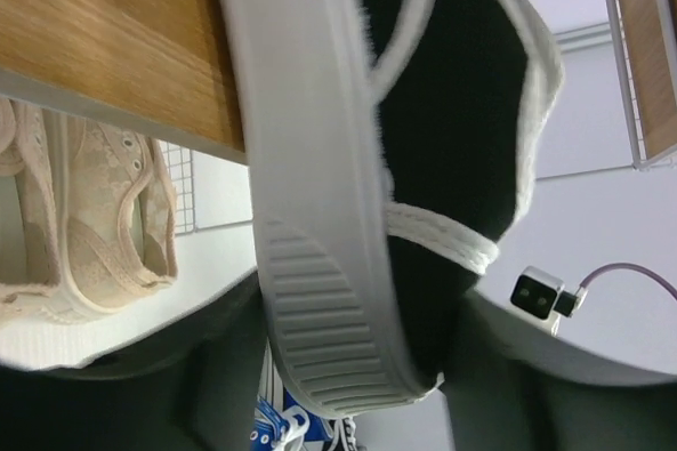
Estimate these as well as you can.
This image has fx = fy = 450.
After turning the image a quarter turn counterclockwise, would the black-and-white sneaker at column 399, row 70 sit below or above the beige shoe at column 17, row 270? Answer in JSON.
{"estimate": "above"}
Which half, top or bottom, does the beige shoe occupy after the frame is given a three-quarter turn clockwise? Answer in JSON.
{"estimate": "bottom"}
If detections are sorted by top-left-origin y in ascending order, which comes first, the white sole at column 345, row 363 or the beige shoe? Answer in JSON.
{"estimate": "the beige shoe"}
If a sensor reports each object's distance from the lens in meters, which reading would be higher, the white sole or the beige shoe? Answer in JSON.
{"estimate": "the beige shoe"}
Stretching a string straight from the camera to each, which of the white sole or the beige shoe needs more string? Answer in JSON.
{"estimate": "the beige shoe"}
